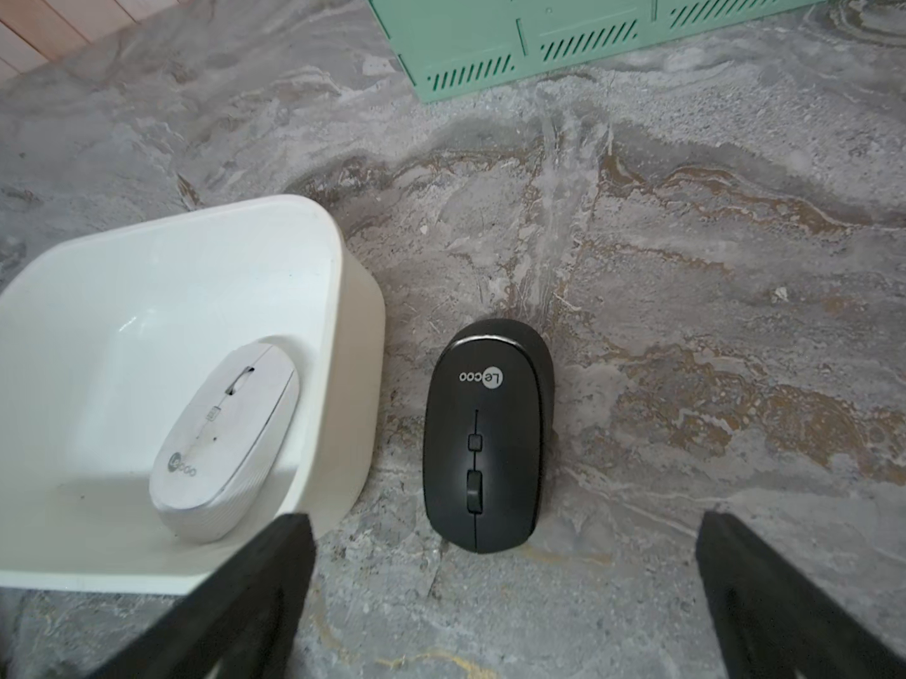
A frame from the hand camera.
[INFO] L/R of the white storage box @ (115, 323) w.r.t. gripper: Left
[INFO] TCP approach distance the white storage box: 191 mm
[INFO] remaining stroke from the gripper tips to the black mouse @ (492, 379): 96 mm
[INFO] gripper lateral delta to the black mouse: Left: 9 mm
